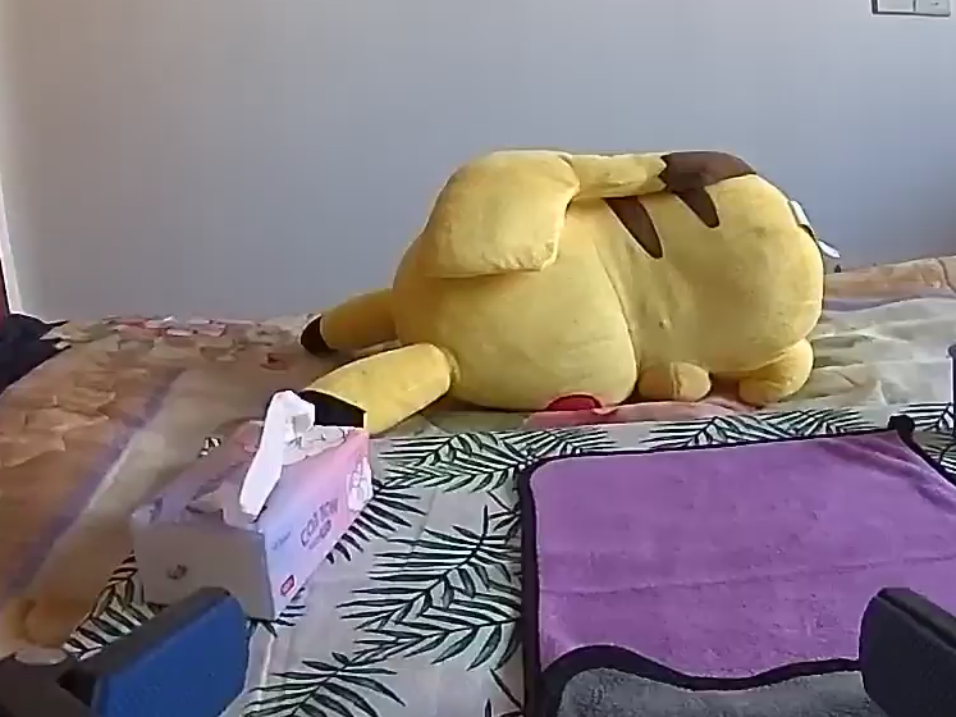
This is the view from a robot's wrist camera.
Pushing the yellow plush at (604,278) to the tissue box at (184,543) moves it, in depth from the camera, closer
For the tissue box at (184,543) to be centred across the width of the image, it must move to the right.
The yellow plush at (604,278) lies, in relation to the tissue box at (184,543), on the right side of it in the image.
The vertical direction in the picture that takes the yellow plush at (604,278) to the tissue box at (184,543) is down.
